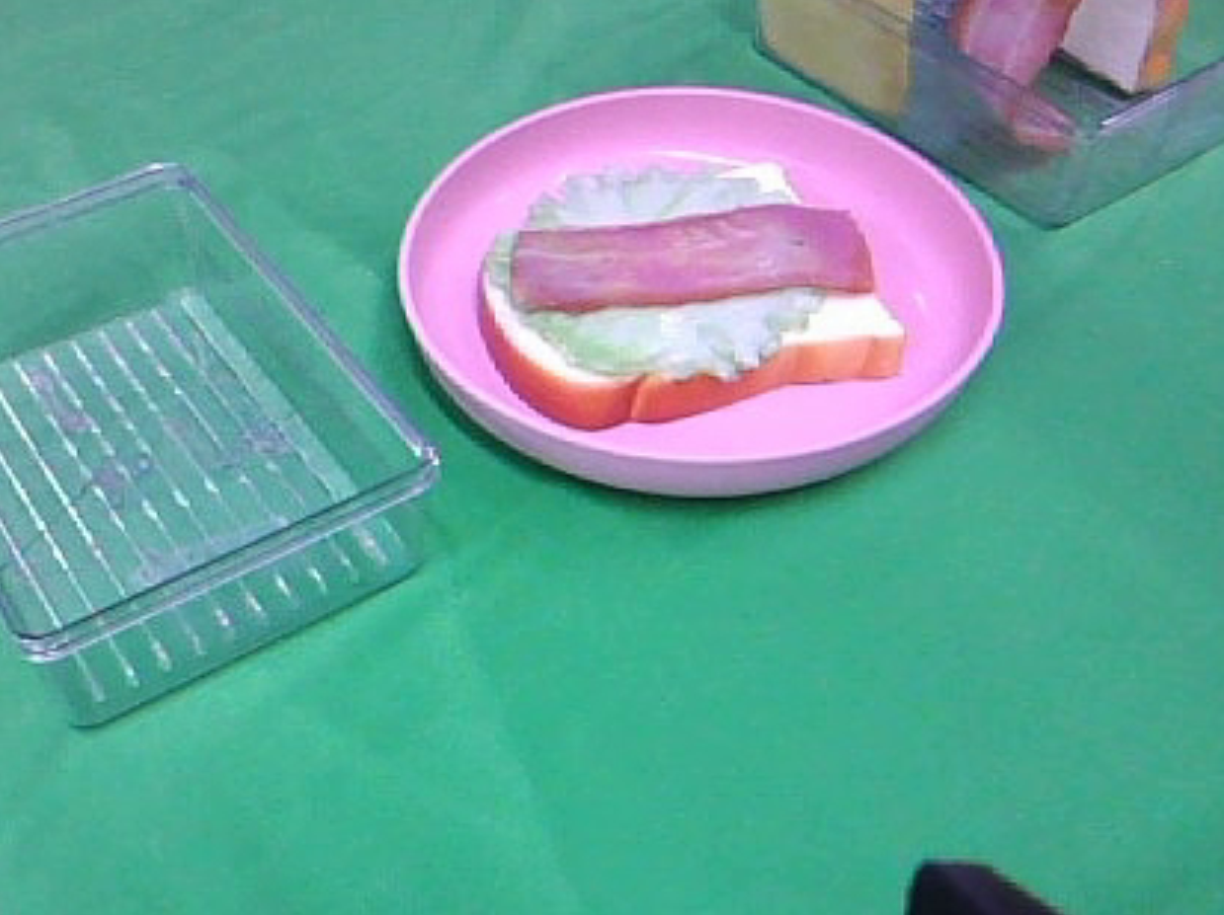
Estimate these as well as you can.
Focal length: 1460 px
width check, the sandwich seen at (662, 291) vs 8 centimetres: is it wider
Yes.
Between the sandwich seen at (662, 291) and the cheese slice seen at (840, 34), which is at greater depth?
cheese slice
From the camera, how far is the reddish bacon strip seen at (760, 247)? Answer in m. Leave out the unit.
0.516
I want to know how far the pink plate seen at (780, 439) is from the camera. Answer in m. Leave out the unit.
0.497
